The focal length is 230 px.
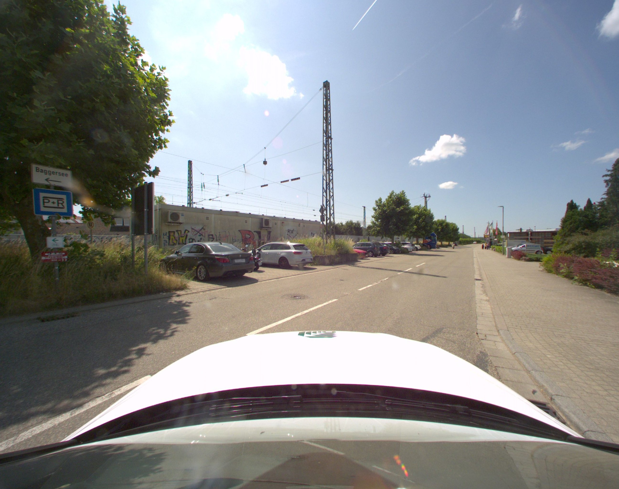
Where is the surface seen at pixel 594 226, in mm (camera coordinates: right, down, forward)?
(24413, -1421, 20171)

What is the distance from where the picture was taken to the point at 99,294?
551cm

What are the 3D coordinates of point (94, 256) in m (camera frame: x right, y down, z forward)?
(-6.55, 0.38, 6.91)

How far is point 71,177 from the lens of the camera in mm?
5732

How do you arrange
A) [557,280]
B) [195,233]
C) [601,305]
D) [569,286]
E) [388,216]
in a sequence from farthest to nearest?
[388,216], [195,233], [557,280], [569,286], [601,305]

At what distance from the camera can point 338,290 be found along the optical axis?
737cm

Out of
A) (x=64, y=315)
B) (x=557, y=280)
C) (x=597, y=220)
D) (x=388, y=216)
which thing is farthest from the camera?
(x=388, y=216)

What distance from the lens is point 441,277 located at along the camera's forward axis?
33.8 ft

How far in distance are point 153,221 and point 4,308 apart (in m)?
3.21

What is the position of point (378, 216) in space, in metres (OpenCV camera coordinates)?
(9.17, -3.68, 32.68)

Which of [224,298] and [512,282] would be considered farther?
[512,282]

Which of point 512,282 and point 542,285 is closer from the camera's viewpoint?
point 542,285

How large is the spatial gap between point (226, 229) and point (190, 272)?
939 cm

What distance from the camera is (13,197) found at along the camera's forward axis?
6244mm

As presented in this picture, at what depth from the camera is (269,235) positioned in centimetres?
1927

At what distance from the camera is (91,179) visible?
20.1ft

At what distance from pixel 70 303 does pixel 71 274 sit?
140 cm

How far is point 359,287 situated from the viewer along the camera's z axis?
802 cm

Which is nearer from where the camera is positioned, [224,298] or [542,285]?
[224,298]

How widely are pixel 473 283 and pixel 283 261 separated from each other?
8.69 metres

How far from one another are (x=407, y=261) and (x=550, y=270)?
8.34 meters

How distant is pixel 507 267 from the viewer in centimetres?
1466

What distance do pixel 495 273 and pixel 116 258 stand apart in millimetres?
16583
